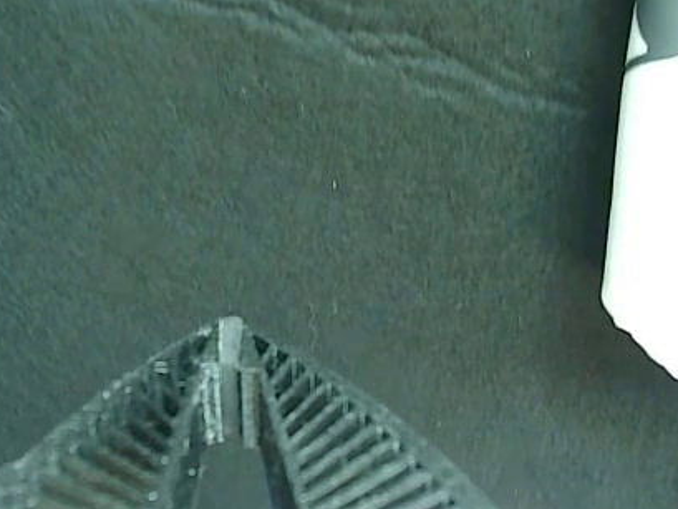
distance camera to the surface at (372, 98) ... 212 millimeters
the surface at (251, 305) camera range ... 223 millimeters
camera depth of the surface at (486, 363) ... 232 millimeters
sensor-to-surface at (5, 231) distance ... 213 millimeters
depth of the surface at (174, 7) ... 202 millimeters
